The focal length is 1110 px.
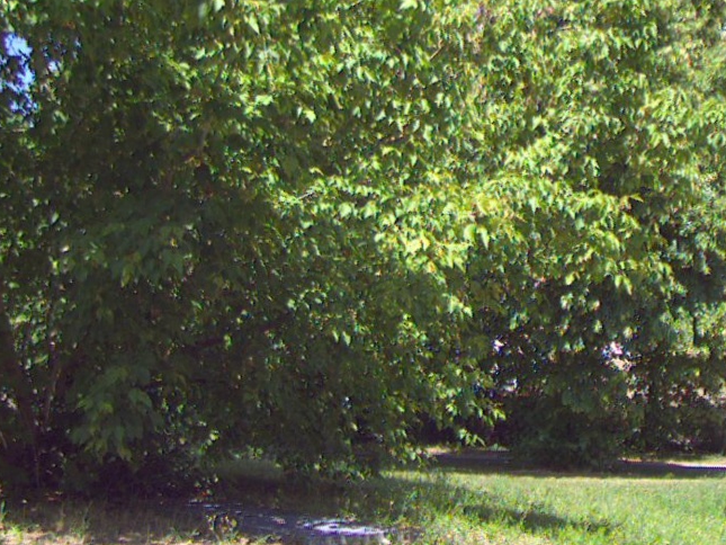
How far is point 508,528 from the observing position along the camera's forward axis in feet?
24.1

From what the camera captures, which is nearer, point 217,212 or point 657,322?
point 217,212

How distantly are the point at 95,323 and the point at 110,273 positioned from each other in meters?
0.51

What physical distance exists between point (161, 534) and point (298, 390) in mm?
2986

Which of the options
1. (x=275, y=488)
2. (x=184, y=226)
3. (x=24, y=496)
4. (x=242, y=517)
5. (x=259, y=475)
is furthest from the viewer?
(x=259, y=475)

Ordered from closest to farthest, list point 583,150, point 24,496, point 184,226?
1. point 184,226
2. point 24,496
3. point 583,150

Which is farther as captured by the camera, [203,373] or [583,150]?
[203,373]

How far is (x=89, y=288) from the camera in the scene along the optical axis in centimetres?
611

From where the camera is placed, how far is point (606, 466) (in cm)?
2103

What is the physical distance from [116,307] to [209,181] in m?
0.80

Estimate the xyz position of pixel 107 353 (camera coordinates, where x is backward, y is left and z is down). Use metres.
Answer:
(-5.53, 1.30, 0.39)

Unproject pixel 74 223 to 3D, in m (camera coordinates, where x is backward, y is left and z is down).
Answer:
(-5.62, 1.48, -0.24)

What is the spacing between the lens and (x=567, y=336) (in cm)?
1940

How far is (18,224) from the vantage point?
619cm

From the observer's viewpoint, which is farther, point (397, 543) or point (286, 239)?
point (286, 239)

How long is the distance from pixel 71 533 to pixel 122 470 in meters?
2.25

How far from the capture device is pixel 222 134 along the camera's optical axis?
5965mm

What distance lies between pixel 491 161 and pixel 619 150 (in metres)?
0.84

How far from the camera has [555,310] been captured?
19326 millimetres

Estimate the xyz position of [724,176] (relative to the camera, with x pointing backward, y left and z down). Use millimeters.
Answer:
(-20490, -6253, -1551)

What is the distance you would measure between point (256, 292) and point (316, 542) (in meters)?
2.09

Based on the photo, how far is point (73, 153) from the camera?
5.97 meters

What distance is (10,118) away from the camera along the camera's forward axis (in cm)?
581
